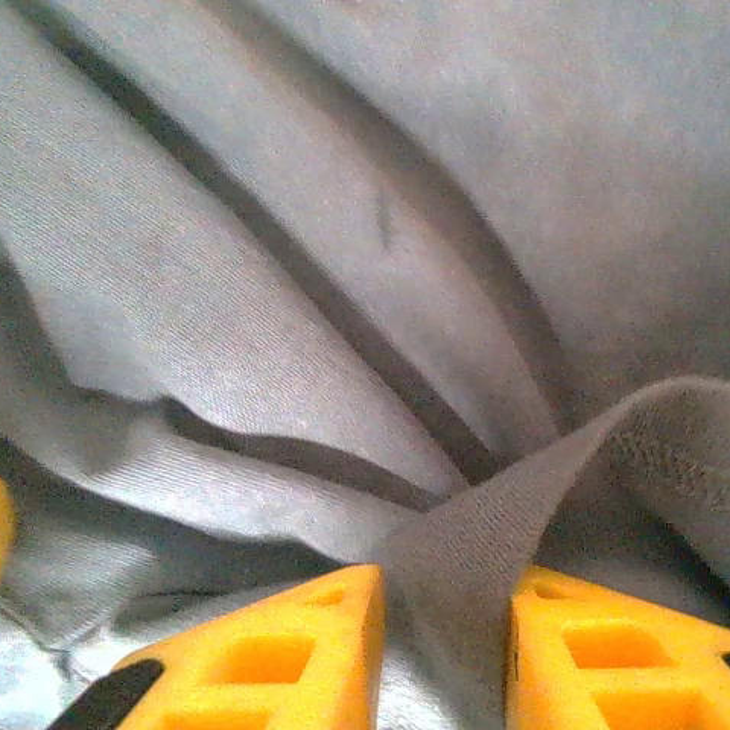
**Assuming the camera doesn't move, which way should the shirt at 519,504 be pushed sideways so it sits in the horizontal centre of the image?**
left

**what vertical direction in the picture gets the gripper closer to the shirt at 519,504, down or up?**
up

